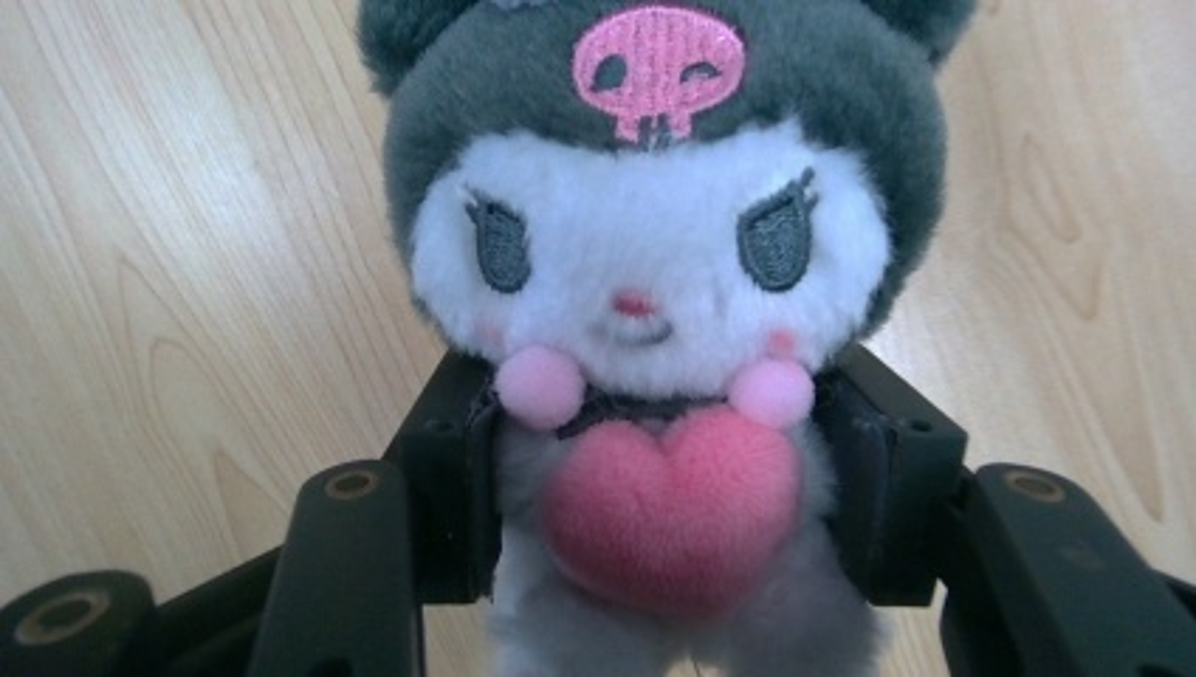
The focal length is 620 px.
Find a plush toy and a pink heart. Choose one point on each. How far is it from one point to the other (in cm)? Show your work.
Plush toy: at (667, 162), depth: about 6.6 cm
Pink heart: at (669, 511), depth: about 6.9 cm
Gap in the image plane: about 3.9 cm
Depth gap = 6.9 - 6.6 = 0.3 cm
Distance = sqrt(gap in the image plane^2 + depth gap^2) = sqrt(3.9^2 + 0.3^2) = 3.9 cm
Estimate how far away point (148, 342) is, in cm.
20.5
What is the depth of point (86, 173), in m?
0.199
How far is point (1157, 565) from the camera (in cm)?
20.1
